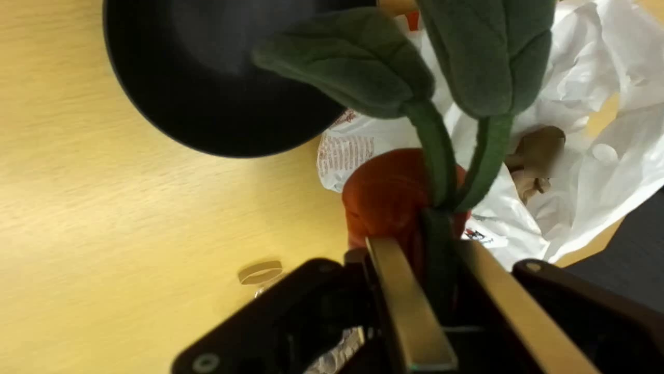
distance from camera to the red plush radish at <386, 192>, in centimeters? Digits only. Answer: 14.1
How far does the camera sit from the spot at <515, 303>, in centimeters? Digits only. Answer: 9.6
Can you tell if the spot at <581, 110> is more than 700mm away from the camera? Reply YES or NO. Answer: NO
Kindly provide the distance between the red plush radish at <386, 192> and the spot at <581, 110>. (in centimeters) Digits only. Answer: 38.0
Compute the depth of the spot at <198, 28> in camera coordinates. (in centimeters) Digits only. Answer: 29.5
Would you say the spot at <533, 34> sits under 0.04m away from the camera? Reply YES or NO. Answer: NO
